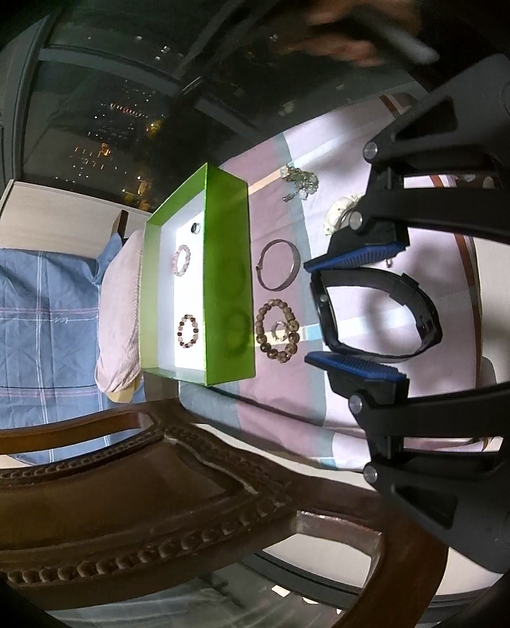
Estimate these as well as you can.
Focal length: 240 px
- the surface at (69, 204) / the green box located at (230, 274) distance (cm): 115.9
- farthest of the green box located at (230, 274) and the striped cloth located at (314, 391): green box
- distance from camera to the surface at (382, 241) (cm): 6.4
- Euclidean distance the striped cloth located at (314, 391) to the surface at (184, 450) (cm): 14.5
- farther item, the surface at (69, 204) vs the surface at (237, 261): surface at (69, 204)
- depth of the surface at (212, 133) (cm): 73.0
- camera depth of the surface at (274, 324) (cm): 26.3
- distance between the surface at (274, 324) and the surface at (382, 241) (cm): 20.2
